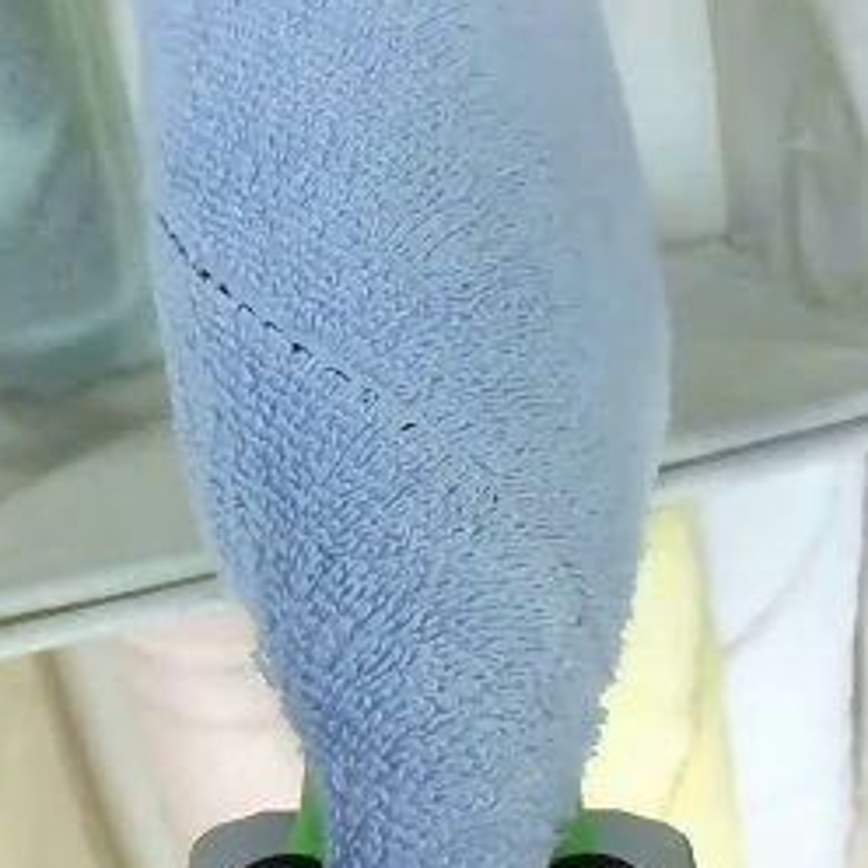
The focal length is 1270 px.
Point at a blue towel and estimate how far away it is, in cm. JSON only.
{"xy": [400, 253], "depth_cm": 11.4}
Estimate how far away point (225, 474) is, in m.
0.115
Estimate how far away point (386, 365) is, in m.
0.112
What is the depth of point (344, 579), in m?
0.110
